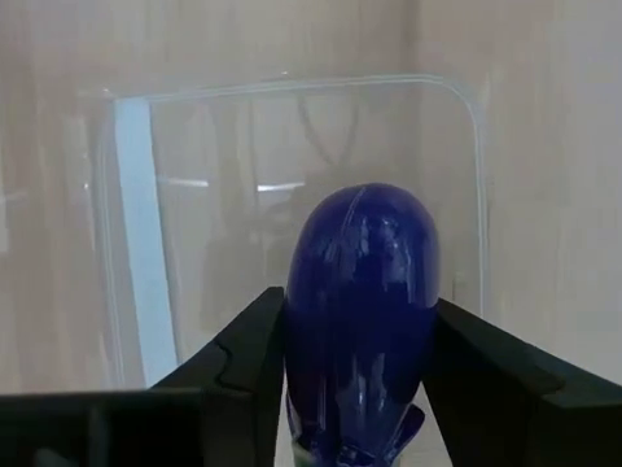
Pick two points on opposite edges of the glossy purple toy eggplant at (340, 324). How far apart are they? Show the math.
Real span ≈ 3.1 cm
Endpoints: (285, 324), (434, 324)
Span in the image = 434 − 285 = 149 px
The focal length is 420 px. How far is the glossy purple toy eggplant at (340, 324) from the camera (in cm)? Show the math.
Depth = focal length × real span / span in the image = 420 × 3.1 / 149 = 8.7 cm
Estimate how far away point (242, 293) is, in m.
0.135
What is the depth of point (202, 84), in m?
0.131
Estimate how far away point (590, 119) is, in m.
0.123
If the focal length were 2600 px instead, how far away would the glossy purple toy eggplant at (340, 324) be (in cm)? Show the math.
Depth = focal length × real span / span in the image = 2600 × 3.1 / 149 = 54.1 cm
